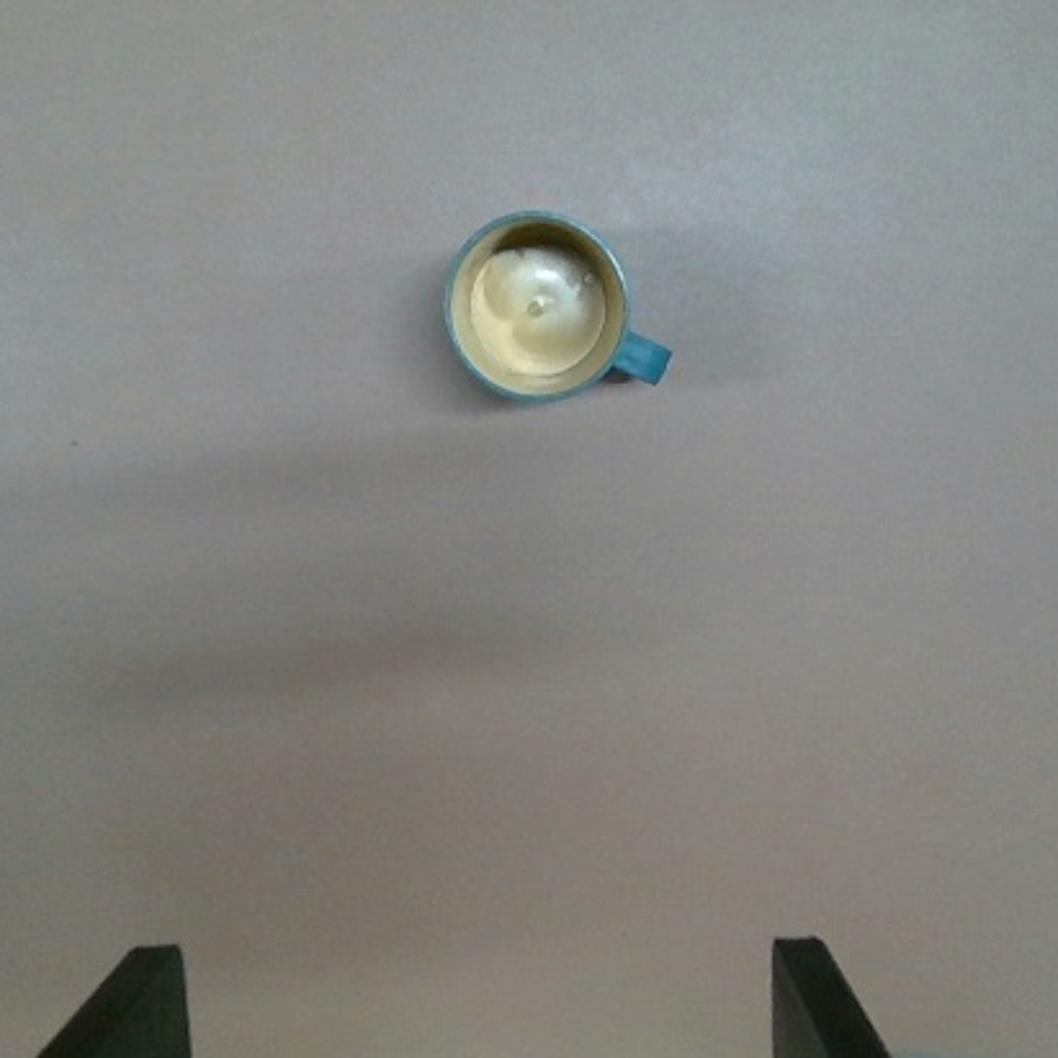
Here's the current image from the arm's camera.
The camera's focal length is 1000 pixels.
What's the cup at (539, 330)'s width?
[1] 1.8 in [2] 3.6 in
[2]
